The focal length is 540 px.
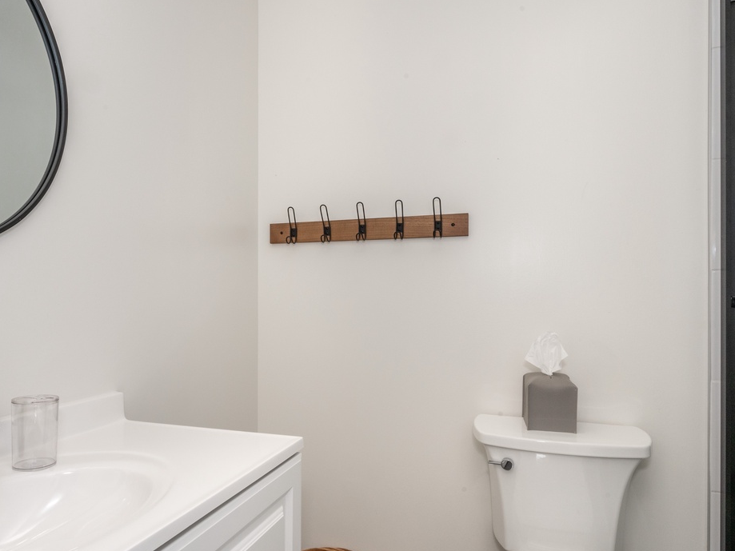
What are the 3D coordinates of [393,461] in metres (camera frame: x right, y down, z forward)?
(0.08, 0.63, 1.81)

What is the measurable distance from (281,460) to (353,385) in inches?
34.8

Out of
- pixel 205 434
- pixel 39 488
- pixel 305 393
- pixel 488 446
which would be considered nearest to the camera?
pixel 39 488

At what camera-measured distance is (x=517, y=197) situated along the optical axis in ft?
5.78

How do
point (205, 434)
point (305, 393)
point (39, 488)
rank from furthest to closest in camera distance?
point (305, 393), point (205, 434), point (39, 488)

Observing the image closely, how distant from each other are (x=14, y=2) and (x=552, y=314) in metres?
1.56

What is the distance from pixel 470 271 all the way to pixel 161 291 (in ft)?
3.13

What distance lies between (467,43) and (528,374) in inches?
42.3

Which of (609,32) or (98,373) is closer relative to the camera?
(98,373)

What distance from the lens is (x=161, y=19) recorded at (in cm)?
146

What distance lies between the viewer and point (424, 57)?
1879 mm

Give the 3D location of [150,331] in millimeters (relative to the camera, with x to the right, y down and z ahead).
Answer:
(-564, 147, 1359)

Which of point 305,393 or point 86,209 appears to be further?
point 305,393

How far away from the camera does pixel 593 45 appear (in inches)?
68.6

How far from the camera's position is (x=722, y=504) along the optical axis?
60.4 inches

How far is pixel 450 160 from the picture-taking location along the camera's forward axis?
183 centimetres

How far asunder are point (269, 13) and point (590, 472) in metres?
1.86

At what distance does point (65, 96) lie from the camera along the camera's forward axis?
113 cm

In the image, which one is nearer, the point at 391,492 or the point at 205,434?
the point at 205,434

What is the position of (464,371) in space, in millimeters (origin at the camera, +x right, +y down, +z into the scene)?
(304, 314, 1764)

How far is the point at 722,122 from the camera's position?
5.28 ft

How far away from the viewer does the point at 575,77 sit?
1746 millimetres

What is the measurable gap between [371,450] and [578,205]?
3.37 feet
